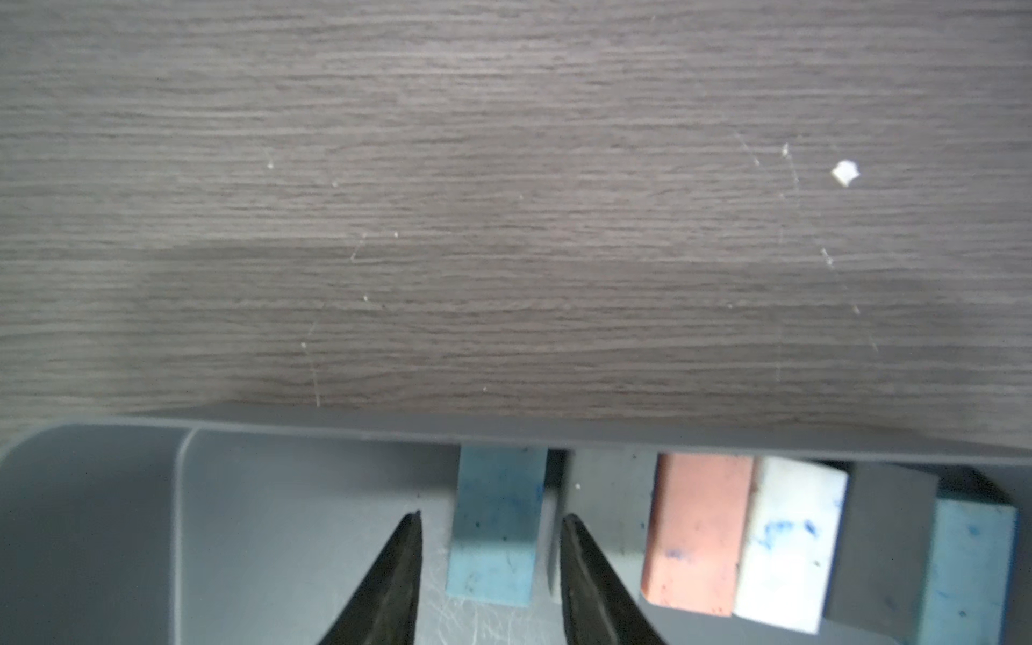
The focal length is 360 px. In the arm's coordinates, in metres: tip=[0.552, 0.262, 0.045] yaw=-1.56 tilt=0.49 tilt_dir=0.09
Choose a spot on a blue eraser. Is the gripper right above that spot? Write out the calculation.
Blue eraser: at (494, 536)
Spot straight below the gripper: (504, 520)
Offset right in the image ~ -0.002 m
Offset up in the image ~ -0.004 m
Image right, in the arm's axes = (cos(yaw), sin(yaw)) = (cos(-1.56), sin(-1.56)) = (0.011, -1.000)
Image up, in the arm's axes = (-sin(yaw), cos(yaw)) = (1.000, 0.011)
Move = offset right * image right + offset up * image up = -0.002 * (0.011, -1.000) + (-0.004) * (1.000, 0.011) = (-0.004, 0.002) m
New position = tip + move = (0.552, 0.262) + (-0.004, 0.002) = (0.548, 0.264) m
Length of the move = sqrt((-0.004)**2 + 0.002**2) = 0.004 m
Lined up (within 0.02 m)? 0.004 < 0.02, so yes
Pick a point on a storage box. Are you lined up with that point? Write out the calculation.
Storage box: at (279, 531)
Spot straight below the gripper: (504, 520)
Offset right in the image ~ -0.070 m
Offset up in the image ~ -0.009 m
Image right, in the arm's axes = (cos(yaw), sin(yaw)) = (cos(-1.56), sin(-1.56)) = (0.011, -1.000)
Image up, in the arm's axes = (-sin(yaw), cos(yaw)) = (1.000, 0.011)
Move = offset right * image right + offset up * image up = -0.070 * (0.011, -1.000) + (-0.009) * (1.000, 0.011) = (-0.010, 0.070) m
New position = tip + move = (0.552, 0.262) + (-0.010, 0.070) = (0.542, 0.332) m
Length of the move = sqrt((-0.010)**2 + 0.070**2) = 0.071 m
Lined up (within 0.02 m)? 0.071 >= 0.02, so no
